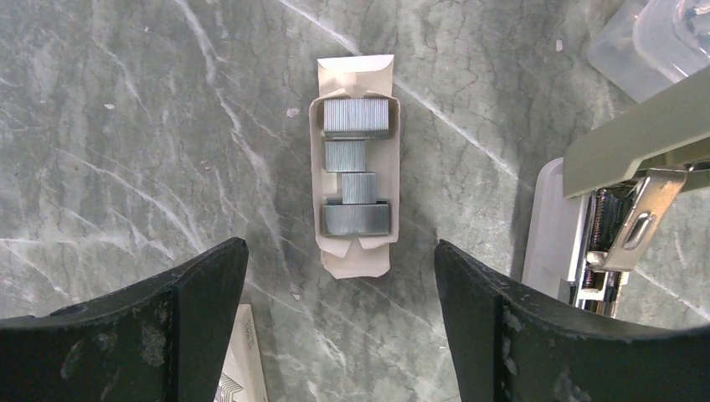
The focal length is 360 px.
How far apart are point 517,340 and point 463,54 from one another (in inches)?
4.36

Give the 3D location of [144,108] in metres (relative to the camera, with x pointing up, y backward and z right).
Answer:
(0.039, -0.147, -0.086)

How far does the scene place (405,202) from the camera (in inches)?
5.99

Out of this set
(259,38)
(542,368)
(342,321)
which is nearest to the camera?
(542,368)

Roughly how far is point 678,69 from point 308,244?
0.141 metres

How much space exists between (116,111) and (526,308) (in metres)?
0.164

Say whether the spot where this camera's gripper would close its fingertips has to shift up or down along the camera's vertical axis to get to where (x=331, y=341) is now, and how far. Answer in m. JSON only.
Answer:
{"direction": "down", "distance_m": 0.045}

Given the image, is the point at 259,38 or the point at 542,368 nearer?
the point at 542,368

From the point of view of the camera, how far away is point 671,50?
10.9cm

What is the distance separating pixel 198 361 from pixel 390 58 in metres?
0.119

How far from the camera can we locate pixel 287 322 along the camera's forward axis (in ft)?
0.533

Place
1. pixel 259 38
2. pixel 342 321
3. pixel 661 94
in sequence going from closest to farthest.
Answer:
pixel 661 94 < pixel 259 38 < pixel 342 321

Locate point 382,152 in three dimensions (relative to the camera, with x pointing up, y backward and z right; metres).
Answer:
(0.020, -0.147, 0.011)

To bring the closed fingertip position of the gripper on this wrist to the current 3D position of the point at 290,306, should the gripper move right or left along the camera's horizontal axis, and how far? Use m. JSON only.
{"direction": "left", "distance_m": 0.022}

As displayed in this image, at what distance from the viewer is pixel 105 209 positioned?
155 mm

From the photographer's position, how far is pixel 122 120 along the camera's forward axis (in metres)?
0.148

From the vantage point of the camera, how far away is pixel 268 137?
14.8cm

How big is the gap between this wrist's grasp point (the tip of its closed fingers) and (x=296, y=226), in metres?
0.021

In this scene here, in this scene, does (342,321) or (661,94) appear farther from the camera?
(342,321)

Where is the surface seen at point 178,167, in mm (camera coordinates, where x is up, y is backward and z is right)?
(15, -151, -74)

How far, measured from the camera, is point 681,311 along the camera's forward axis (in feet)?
0.520

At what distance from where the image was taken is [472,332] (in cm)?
10.0

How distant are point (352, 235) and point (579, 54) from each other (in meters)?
0.115

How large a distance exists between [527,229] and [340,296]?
8.6 cm

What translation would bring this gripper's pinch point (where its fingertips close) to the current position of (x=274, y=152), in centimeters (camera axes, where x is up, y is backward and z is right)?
(3.9, 0.0, -2.7)

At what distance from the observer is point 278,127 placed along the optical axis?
14.8 cm

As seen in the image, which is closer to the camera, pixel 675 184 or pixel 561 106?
pixel 675 184
